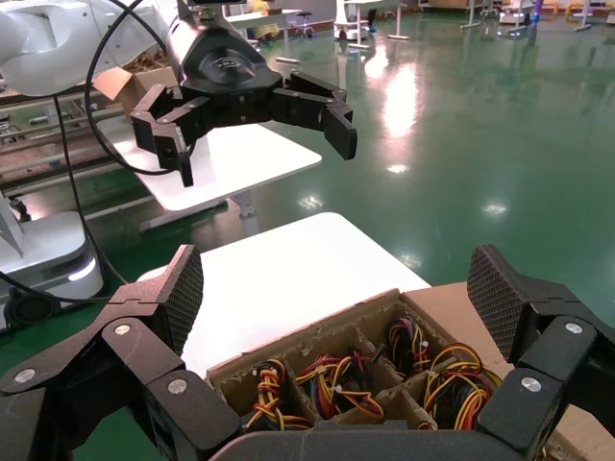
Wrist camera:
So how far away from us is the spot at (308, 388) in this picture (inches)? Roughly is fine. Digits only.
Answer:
17
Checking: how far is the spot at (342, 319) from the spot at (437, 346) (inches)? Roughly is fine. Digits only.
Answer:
4
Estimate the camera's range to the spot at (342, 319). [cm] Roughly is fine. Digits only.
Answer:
49
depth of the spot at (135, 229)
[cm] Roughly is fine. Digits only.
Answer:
229
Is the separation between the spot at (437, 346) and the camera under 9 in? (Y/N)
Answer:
N
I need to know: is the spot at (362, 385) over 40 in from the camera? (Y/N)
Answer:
N
